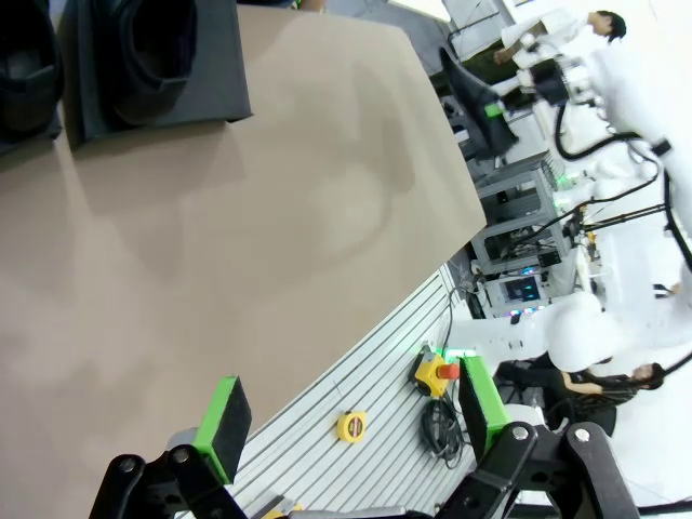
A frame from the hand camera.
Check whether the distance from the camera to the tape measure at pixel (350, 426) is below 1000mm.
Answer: yep
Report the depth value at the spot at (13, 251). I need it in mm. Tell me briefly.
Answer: Looking through the camera, the spot at (13, 251) is about 286mm away.
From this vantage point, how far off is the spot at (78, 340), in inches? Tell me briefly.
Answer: From the viewpoint of this photo, the spot at (78, 340) is 12.7in away.
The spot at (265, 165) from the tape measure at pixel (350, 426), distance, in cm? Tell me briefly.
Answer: Between the spot at (265, 165) and the tape measure at pixel (350, 426), the distance is 49.5cm.
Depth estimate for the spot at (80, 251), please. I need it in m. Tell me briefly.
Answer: The spot at (80, 251) appears at a camera distance of 0.340m.
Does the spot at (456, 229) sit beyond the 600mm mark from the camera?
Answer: yep
